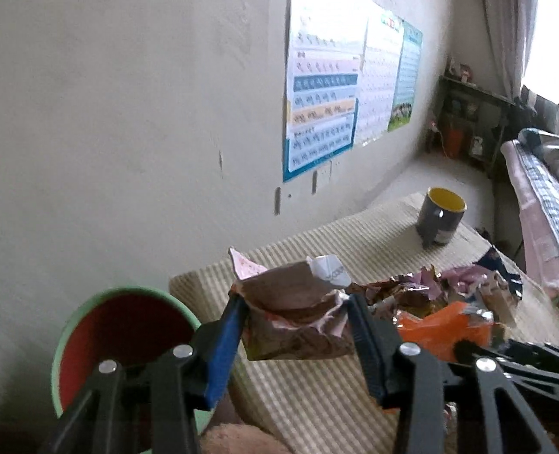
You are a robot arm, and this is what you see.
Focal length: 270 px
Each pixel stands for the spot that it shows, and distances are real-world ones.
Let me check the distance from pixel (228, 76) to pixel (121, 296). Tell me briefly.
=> It comes to 415 mm.
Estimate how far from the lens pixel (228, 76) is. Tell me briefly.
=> 438 mm from the camera.
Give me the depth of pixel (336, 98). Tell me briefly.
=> I'd estimate 740 mm.
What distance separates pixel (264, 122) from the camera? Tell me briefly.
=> Roughly 568 mm from the viewpoint.
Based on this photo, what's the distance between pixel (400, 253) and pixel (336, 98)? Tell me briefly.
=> 540 mm or so.
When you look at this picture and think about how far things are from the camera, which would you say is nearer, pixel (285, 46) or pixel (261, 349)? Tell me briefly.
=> Pixel (261, 349), it seems.
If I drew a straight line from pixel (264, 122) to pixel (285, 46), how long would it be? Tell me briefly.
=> Straight line: 189 mm.
